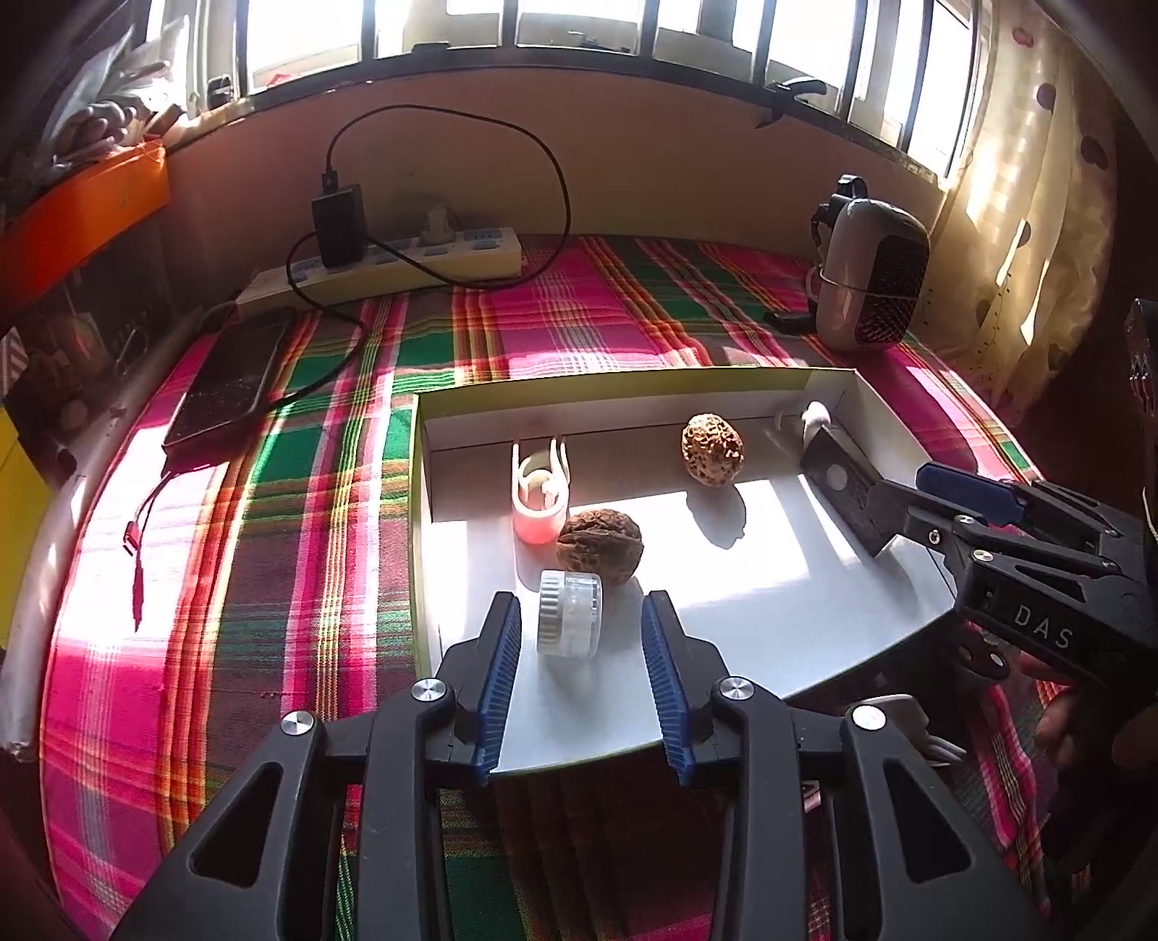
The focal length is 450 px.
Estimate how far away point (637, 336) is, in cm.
28.6
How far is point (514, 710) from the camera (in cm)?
13.1
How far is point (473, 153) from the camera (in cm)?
34.1
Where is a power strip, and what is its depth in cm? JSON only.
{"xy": [480, 252], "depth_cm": 31.8}
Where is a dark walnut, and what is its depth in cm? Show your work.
Location: (597, 541)
Opposite edges: (561, 530), (640, 557)
Apparent size = sqrt((640 - 561)^2 + (557 - 530)^2) = 83 px
Physical size: about 2.9 cm
Depth = focal length * physical size / apparent size = 450 * 2.9 / 83 = 15.7 cm
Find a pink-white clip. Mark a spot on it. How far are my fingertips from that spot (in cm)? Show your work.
Where the fingertips would meet: at (579, 608), depth: about 13.1 cm
Pink-white clip: at (541, 481), depth: about 17.3 cm
Ahead = object depth - fingertip depth = 17.3 - 13.1 = 4.2 cm
Right of the fingertips: about -1.5 cm
Down from the fingertips: about -3.9 cm
Distance = sqrt(ahead^2 + right^2 + down^2) = sqrt(4.2^2 + (-1.5)^2 + (-3.9)^2) = 5.9 cm
